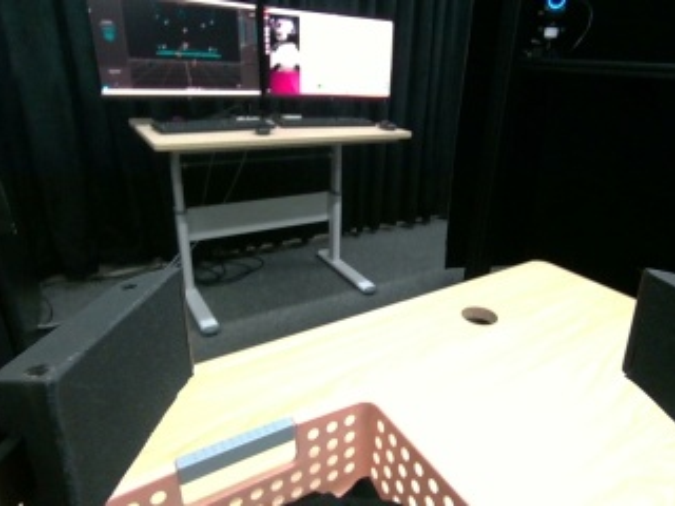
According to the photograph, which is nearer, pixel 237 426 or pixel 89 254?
pixel 237 426

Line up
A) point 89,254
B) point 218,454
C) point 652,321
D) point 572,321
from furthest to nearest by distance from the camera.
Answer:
point 89,254 > point 572,321 > point 218,454 > point 652,321

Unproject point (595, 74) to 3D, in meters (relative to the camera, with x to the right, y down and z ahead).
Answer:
(0.824, -0.569, 1.401)

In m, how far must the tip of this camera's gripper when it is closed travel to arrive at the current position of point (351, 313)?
1.900

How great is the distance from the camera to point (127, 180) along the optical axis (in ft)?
6.977

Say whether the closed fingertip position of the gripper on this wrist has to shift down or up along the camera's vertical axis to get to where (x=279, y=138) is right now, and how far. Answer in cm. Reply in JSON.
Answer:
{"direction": "up", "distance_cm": 43.2}

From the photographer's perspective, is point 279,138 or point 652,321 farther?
point 279,138

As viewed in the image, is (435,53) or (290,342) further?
(435,53)

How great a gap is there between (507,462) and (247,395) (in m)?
0.257

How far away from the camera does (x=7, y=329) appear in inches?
54.45

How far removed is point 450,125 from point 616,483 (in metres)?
2.792

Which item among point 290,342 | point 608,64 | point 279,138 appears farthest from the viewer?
point 279,138

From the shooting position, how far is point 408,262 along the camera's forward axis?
8.218ft

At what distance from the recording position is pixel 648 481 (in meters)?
0.374

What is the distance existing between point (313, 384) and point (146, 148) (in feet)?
6.356

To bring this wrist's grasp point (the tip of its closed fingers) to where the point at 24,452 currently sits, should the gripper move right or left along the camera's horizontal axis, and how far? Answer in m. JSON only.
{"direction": "left", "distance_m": 0.056}

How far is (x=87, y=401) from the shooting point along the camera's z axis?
0.210ft

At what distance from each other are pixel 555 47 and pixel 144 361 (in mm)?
1864

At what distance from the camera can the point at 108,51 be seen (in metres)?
1.640

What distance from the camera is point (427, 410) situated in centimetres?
45.5

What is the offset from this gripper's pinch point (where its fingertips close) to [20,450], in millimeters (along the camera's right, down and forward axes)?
(-56, 17, -54)

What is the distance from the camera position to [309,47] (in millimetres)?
2000

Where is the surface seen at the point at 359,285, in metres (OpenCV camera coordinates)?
(0.109, 0.156, 2.186)

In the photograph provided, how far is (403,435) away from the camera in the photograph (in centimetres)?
31.4

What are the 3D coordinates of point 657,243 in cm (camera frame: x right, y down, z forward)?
(100.5, -3.0, 136.8)

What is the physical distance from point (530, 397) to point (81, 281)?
221.3 centimetres

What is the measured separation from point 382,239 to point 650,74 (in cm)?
173.0
